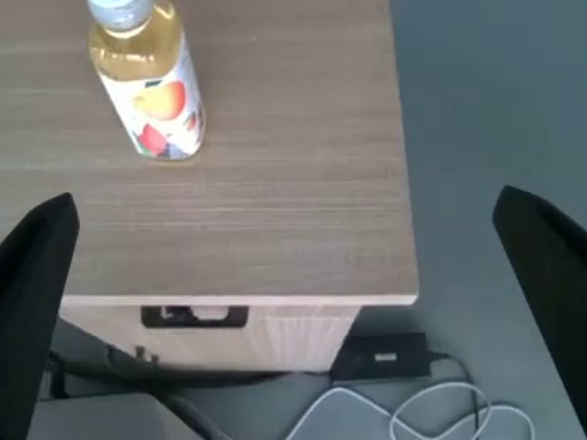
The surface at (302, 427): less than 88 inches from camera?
Yes
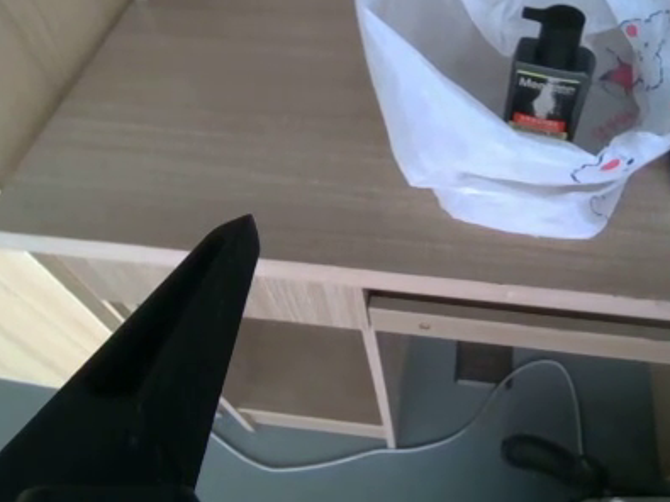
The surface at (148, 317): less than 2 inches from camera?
No
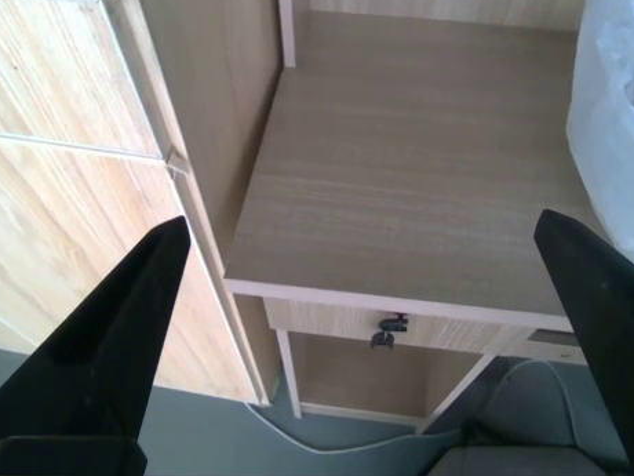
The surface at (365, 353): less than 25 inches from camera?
No
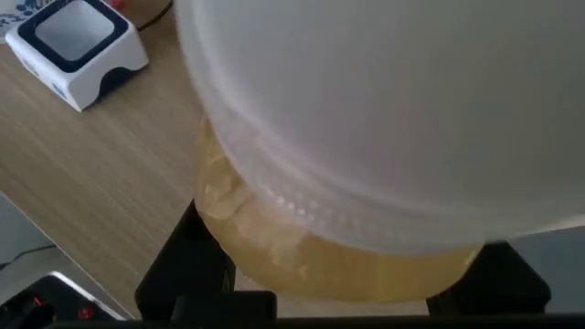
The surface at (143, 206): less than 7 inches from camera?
No
